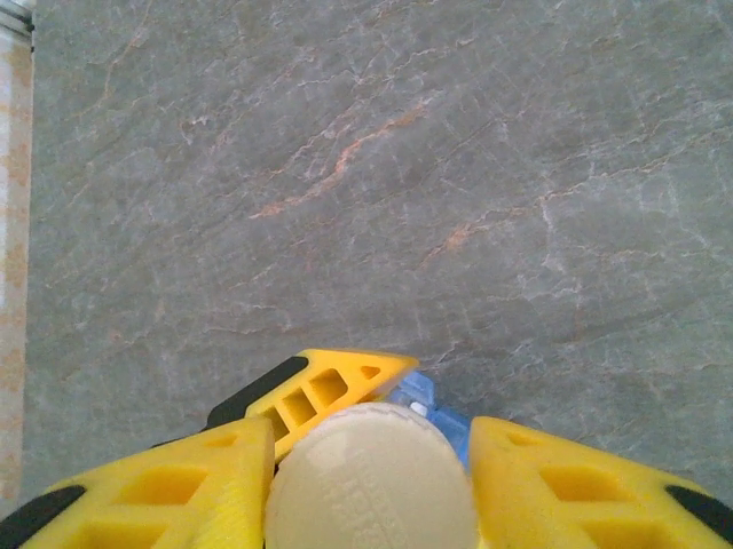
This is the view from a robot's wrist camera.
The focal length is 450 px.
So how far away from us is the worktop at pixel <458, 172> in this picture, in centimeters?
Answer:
Somewhere near 31.6 centimetres.
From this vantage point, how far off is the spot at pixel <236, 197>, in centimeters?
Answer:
About 40.5 centimetres.
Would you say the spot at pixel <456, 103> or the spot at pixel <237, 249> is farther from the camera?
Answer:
It's the spot at pixel <237, 249>.
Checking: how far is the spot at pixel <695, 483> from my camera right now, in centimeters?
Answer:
About 24.9 centimetres from the camera.
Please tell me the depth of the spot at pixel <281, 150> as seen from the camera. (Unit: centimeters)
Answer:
Looks like 38.5 centimetres.
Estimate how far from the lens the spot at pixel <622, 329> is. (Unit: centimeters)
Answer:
Close to 26.7 centimetres.
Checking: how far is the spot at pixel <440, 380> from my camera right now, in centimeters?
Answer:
Depth: 31.6 centimetres.
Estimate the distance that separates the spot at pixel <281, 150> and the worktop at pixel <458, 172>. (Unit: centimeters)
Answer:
Close to 15.9 centimetres.
